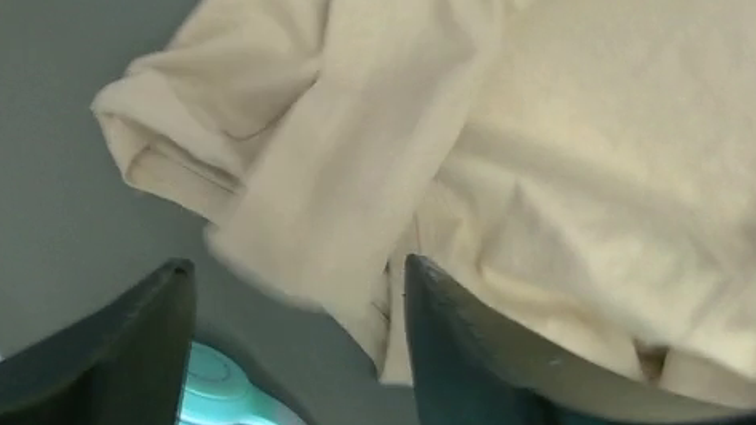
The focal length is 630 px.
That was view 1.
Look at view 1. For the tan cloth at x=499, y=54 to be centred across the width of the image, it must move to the left.
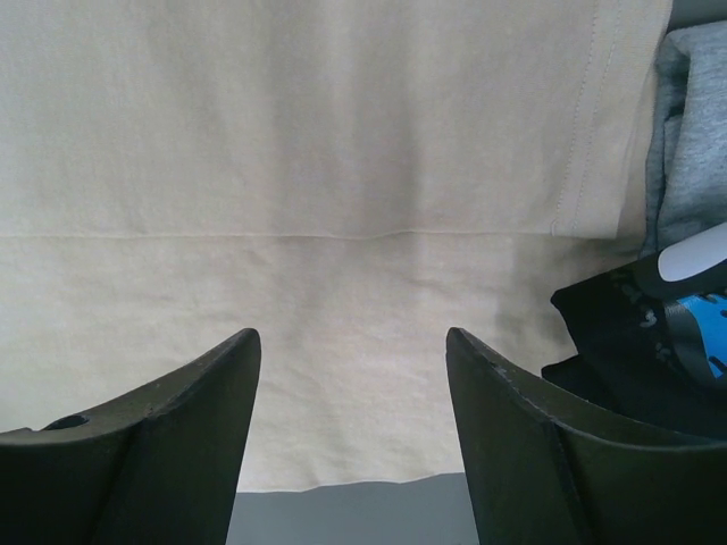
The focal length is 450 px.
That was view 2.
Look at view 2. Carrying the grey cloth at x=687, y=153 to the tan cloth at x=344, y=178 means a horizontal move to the left in the frame.
